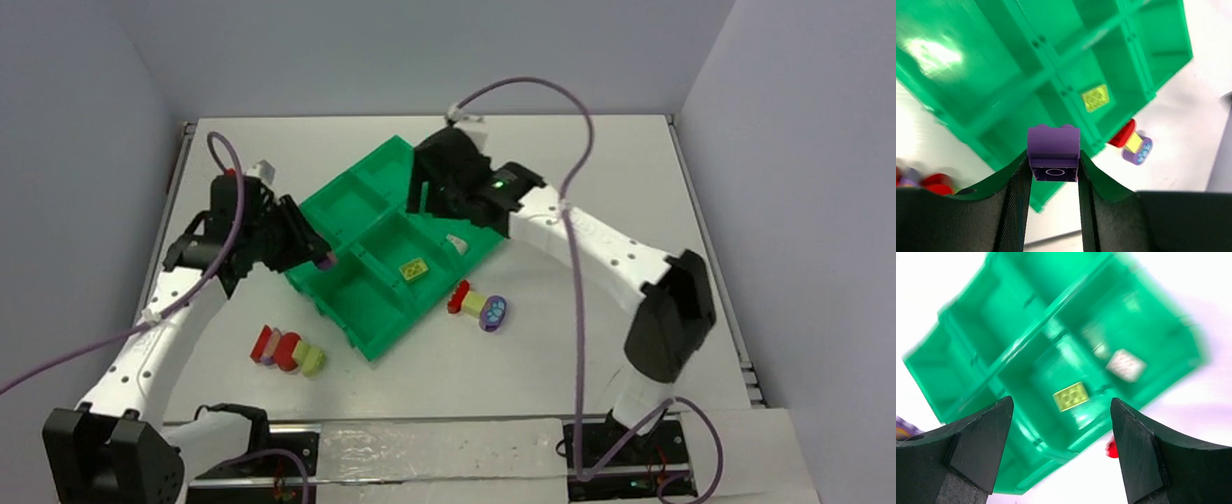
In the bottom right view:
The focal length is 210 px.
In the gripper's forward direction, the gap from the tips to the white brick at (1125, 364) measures 125mm.
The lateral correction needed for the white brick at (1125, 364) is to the right.
